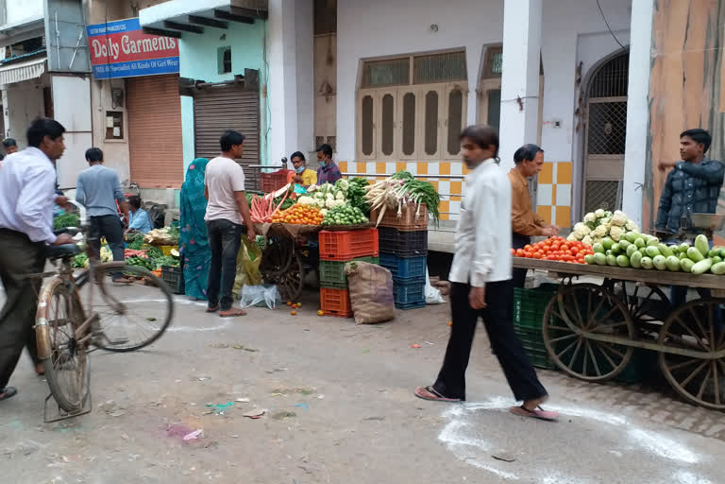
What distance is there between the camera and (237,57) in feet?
45.9

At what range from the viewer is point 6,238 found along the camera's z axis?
175 inches

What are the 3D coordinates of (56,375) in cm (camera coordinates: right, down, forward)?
(-198, 87, 416)

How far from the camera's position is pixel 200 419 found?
14.2 ft

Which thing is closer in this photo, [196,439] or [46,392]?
[196,439]

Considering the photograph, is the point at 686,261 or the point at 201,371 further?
the point at 201,371

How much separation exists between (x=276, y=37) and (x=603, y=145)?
270 inches

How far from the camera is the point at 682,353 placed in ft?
15.2

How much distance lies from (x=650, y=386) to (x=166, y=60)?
46.9 ft

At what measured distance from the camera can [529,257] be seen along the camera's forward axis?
5.42 meters

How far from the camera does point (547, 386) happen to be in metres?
5.12

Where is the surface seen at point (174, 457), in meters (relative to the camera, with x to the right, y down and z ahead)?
(-1.10, 1.26, 3.77)

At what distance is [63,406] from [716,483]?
390 centimetres

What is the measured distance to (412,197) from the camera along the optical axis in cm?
763

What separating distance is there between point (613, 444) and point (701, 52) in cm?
516

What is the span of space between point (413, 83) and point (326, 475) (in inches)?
383

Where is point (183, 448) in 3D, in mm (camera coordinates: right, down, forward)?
(-1078, 1243, 3875)

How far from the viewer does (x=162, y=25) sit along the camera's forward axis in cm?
1414

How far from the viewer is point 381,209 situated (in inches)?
299

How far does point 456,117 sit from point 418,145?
3.09 feet

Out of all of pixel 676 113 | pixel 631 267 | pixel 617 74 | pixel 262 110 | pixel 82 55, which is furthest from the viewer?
pixel 82 55

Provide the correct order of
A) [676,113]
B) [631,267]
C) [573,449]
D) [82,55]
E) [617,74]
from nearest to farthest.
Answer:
[573,449] < [631,267] < [676,113] < [617,74] < [82,55]
